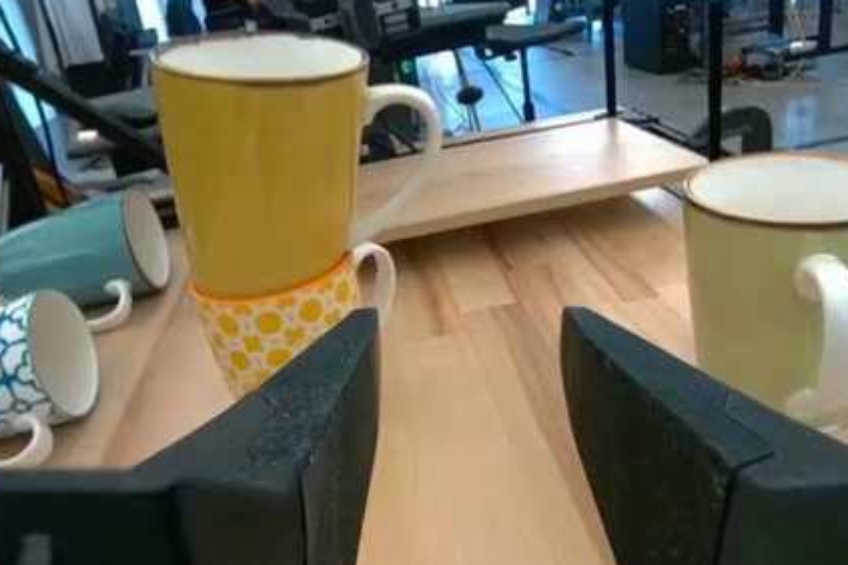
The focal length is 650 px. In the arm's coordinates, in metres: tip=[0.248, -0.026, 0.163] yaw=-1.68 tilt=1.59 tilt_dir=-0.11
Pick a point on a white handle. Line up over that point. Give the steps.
White handle: at (828, 283)
Going straight down, the gripper lands: below the image
Gap right in the image ≈ 0.141 m
Gap up in the image ≈ 0.132 m
Image right, in the arm's axes = (cos(yaw), sin(yaw)) = (cos(-1.68), sin(-1.68)) = (-0.109, -0.994)
Image up, in the arm's axes = (-sin(yaw), cos(yaw)) = (0.994, -0.109)
Move = gap right * image right + gap up * image up = 0.141 * (-0.109, -0.994) + 0.132 * (0.994, -0.109) = (0.116, -0.155) m
Target = tip + move = (0.248, -0.026) + (0.116, -0.155) = (0.364, -0.181) m
Distance to move = sqrt(0.116^2 + (-0.155)^2) = 0.194 m
Lined up already (within 0.02 m)? 0.194 >= 0.02, so no
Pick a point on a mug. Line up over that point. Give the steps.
Mug: at (796, 217)
Going straight down, the gripper lands: below the image
Gap right in the image ≈ 0.142 m
Gap up in the image ≈ 0.159 m
Image right, in the arm's axes = (cos(yaw), sin(yaw)) = (cos(-1.68), sin(-1.68)) = (-0.109, -0.994)
Image up, in the arm's axes = (-sin(yaw), cos(yaw)) = (0.994, -0.109)
Move = gap right * image right + gap up * image up = 0.142 * (-0.109, -0.994) + 0.159 * (0.994, -0.109) = (0.143, -0.158) m
Target = tip + move = (0.248, -0.026) + (0.143, -0.158) = (0.391, -0.184) m
Distance to move = sqrt(0.143^2 + (-0.158)^2) = 0.213 m
Lined up already (within 0.02 m)? 0.213 >= 0.02, so no
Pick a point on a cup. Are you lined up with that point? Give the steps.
Cup: at (267, 99)
Going straight down, the gripper lands: below the image
Gap right in the image ≈ -0.067 m
Gap up in the image ≈ 0.158 m
Image right, in the arm's axes = (cos(yaw), sin(yaw)) = (cos(-1.68), sin(-1.68)) = (-0.109, -0.994)
Image up, in the arm's axes = (-sin(yaw), cos(yaw)) = (0.994, -0.109)
Move = gap right * image right + gap up * image up = -0.067 * (-0.109, -0.994) + 0.158 * (0.994, -0.109) = (0.164, 0.049) m
Target = tip + move = (0.248, -0.026) + (0.164, 0.049) = (0.412, 0.023) m
Distance to move = sqrt(0.164^2 + 0.049^2) = 0.171 m
Lined up (within 0.02 m)? 0.171 >= 0.02, so no
